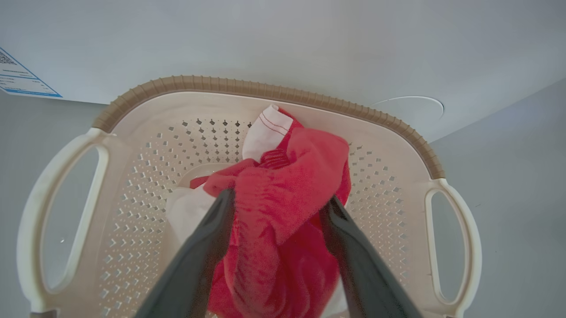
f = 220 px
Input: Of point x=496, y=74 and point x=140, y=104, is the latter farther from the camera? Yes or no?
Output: no
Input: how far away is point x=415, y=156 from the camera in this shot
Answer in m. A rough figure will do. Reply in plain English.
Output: That's 0.18 metres.
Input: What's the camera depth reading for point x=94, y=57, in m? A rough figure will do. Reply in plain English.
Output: 0.16 metres.
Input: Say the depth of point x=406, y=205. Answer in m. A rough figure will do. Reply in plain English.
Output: Point x=406, y=205 sits about 0.20 metres away.
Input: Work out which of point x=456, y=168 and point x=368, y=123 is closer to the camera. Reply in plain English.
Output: Looks like point x=368, y=123.
